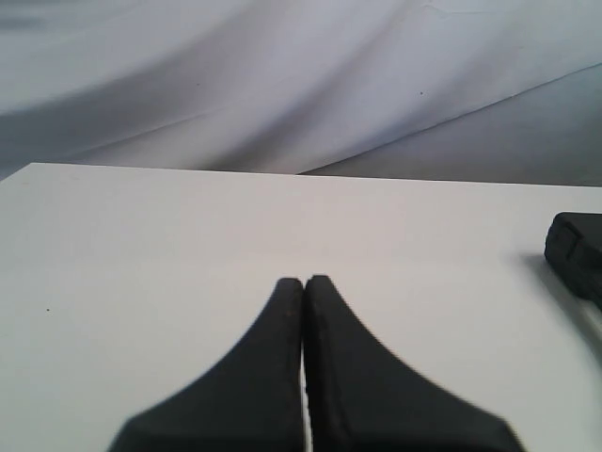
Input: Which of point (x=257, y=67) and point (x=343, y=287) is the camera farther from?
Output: point (x=257, y=67)
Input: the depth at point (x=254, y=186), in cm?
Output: 67.8
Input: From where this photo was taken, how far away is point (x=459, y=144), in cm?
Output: 94.0
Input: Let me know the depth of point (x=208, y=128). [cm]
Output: 94.0
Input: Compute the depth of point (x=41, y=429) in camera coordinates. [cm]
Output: 31.6
